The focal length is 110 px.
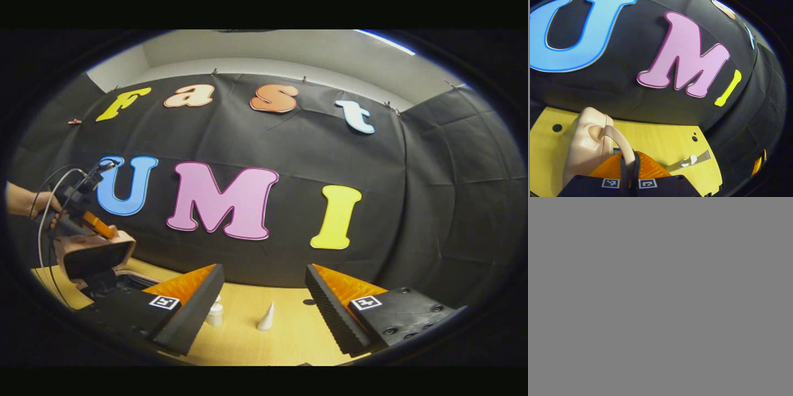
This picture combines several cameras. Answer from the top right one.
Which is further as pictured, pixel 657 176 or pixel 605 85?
pixel 605 85

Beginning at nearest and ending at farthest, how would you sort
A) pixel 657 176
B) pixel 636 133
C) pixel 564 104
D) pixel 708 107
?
pixel 657 176, pixel 564 104, pixel 636 133, pixel 708 107

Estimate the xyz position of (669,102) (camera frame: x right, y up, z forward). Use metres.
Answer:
(0.034, -0.019, 0.479)

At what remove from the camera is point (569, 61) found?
0.609ft

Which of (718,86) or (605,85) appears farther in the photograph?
(718,86)

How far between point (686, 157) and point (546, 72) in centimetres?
79.4

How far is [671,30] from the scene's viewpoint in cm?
23.6

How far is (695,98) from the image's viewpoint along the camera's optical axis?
0.507m

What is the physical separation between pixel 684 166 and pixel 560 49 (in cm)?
61.3

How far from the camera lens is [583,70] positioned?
23.3cm

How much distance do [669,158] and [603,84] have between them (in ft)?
1.654

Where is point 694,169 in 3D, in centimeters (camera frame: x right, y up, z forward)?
(23.7, -45.5, 46.9)

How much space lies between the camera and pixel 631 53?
10.06 inches

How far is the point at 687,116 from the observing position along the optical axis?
0.631m

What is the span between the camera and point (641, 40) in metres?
0.235

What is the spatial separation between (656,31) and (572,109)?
1.607 ft

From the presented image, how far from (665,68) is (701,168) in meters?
0.665

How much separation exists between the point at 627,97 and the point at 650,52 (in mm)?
206

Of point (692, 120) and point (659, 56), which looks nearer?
point (659, 56)

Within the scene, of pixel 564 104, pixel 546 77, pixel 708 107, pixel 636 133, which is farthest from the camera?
pixel 708 107

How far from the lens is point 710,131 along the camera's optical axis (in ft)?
3.363

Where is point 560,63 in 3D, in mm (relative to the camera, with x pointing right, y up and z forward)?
(-261, 120, 175)

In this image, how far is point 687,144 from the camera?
618 millimetres
